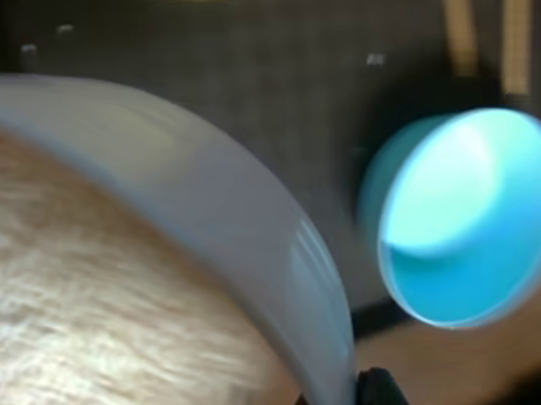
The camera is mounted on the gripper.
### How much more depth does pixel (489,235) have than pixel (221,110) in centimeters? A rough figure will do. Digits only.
6

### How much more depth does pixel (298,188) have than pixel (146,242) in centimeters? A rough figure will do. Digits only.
17

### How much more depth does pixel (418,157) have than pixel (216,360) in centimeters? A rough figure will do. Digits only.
13

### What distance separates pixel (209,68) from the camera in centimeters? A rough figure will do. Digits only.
26

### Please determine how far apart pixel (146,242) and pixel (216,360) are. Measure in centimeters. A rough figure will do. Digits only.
3

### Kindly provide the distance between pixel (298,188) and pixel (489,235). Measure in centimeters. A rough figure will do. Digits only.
13

